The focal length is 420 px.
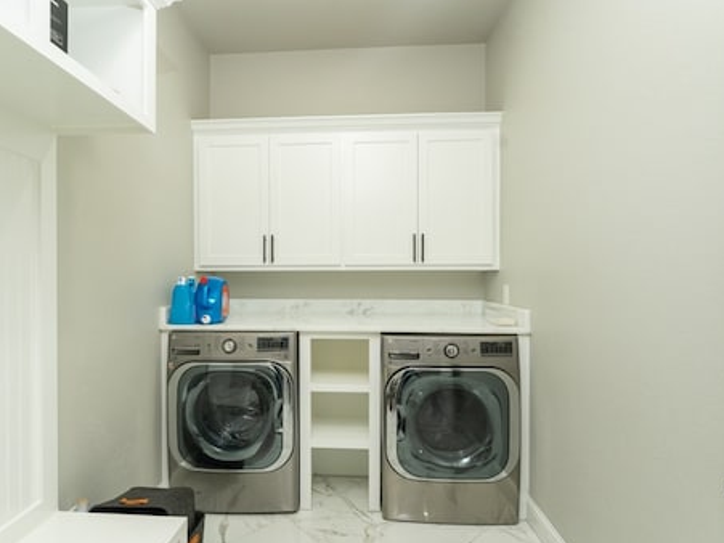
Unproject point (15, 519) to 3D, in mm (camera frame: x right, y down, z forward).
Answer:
(-998, 713, 1143)

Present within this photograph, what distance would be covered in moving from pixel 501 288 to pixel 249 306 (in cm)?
168

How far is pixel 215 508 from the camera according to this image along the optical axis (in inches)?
86.4

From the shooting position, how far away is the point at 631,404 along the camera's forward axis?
139cm

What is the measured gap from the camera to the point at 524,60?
227 centimetres

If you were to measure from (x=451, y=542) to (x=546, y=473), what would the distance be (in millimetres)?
555

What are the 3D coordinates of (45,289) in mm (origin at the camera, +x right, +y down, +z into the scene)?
(-1018, 60, 1292)

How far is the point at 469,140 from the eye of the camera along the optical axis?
8.70 ft

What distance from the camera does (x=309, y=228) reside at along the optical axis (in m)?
2.67

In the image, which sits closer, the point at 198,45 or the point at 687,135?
the point at 687,135

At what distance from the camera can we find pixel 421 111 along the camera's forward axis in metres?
2.98

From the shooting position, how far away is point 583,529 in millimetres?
1698

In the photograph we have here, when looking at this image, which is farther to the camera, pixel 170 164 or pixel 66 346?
pixel 170 164

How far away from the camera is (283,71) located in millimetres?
2971

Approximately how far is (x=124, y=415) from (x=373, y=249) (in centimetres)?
162

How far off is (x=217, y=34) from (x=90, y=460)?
8.29 ft

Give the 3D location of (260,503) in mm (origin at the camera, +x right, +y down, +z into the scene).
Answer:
(-540, 1223, 2192)

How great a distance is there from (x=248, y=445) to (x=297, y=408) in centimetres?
33

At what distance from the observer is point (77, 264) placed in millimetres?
1536

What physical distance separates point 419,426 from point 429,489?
0.31 metres

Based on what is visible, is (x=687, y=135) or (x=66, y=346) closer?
(x=687, y=135)

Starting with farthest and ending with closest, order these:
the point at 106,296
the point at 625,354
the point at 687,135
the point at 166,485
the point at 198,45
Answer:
the point at 198,45
the point at 166,485
the point at 106,296
the point at 625,354
the point at 687,135

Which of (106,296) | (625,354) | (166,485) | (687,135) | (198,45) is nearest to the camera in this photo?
(687,135)
